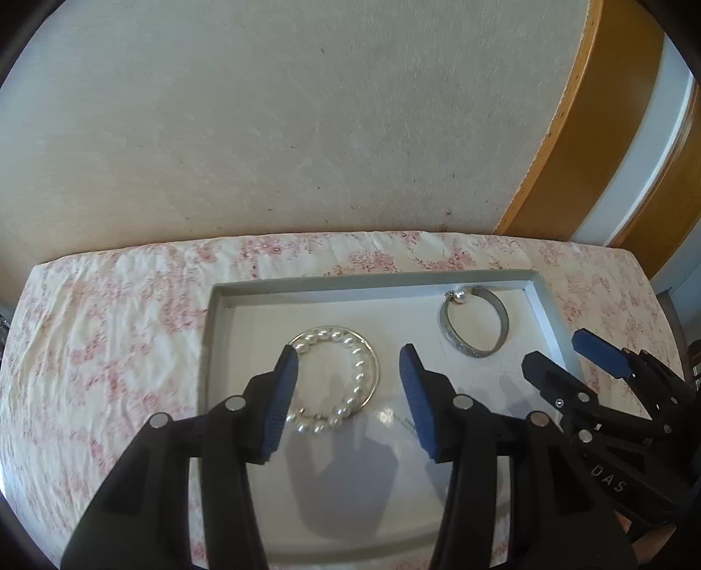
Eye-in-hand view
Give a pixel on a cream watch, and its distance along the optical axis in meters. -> No cream watch in view, so I can't say.
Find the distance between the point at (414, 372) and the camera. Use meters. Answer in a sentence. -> I'd say 0.100 meters.
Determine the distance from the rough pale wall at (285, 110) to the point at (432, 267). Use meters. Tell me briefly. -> roughly 0.191 meters
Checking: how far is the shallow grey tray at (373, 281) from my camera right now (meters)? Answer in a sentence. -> The camera is 0.205 meters from the shallow grey tray at (373, 281).
